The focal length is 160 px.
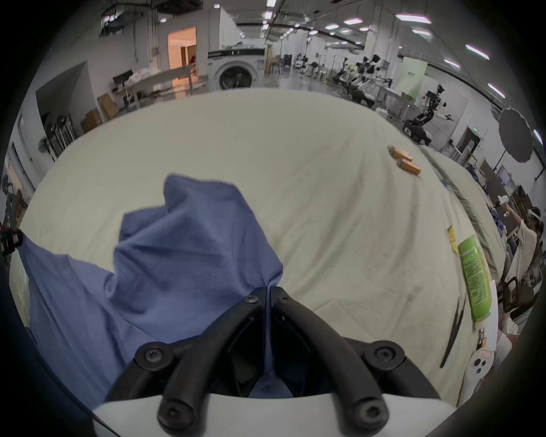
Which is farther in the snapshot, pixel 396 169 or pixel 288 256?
pixel 396 169

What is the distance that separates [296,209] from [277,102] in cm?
44.0

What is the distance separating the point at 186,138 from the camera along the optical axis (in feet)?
0.900

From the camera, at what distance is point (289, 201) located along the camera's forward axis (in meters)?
0.192

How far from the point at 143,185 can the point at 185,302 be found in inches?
7.32

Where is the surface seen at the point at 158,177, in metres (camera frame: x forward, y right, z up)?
(0.207, -0.179, 0.065)

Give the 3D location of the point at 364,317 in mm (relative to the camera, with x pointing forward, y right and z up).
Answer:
(120, 87, -95)

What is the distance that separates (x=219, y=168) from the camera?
0.726 ft

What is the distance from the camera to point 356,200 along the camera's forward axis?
203mm

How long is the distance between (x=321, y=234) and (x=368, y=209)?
8.8cm

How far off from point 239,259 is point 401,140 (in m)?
0.635

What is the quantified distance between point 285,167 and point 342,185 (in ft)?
0.288

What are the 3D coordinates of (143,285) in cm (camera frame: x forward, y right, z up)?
(15.5, -17.0, -8.8)

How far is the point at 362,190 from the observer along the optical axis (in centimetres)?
21.7

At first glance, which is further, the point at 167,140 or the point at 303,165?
the point at 167,140

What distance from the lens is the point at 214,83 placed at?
1.255 metres

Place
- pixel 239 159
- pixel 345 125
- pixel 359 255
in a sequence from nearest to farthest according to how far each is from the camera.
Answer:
pixel 359 255 → pixel 239 159 → pixel 345 125

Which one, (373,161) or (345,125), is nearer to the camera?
(373,161)

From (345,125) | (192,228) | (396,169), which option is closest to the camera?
(192,228)

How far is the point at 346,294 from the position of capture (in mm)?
134

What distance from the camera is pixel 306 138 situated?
0.290 meters

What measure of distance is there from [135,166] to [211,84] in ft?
5.724

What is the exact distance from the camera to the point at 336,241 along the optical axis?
0.165 m
